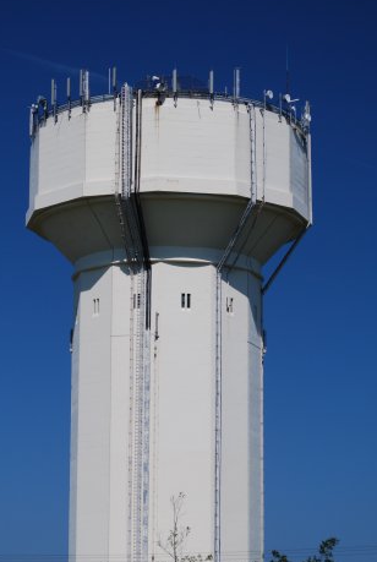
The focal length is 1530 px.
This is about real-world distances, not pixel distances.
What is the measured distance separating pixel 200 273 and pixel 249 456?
25.0ft

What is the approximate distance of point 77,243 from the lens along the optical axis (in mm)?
62638

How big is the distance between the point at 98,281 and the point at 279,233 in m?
7.70

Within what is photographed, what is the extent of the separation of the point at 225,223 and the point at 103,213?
489cm

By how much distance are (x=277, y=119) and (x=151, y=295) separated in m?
8.89

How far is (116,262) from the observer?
61706 millimetres

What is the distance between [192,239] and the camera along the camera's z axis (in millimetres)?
61145

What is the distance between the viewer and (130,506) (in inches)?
2334

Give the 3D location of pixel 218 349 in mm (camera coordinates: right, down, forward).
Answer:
(1203, 2749, 61209)

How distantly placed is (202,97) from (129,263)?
728cm

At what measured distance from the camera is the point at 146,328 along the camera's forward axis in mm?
60880

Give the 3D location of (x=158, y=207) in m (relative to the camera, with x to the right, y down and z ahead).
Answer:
(-1.18, -2.88, 59.93)

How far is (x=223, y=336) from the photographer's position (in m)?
61.7

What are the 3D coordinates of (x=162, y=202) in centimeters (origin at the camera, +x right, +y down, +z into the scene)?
(-103, -307, 5977)

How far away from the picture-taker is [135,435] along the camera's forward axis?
5981 centimetres

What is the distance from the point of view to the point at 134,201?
194ft

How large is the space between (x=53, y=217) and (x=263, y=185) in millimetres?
8665

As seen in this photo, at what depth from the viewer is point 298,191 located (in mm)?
62635
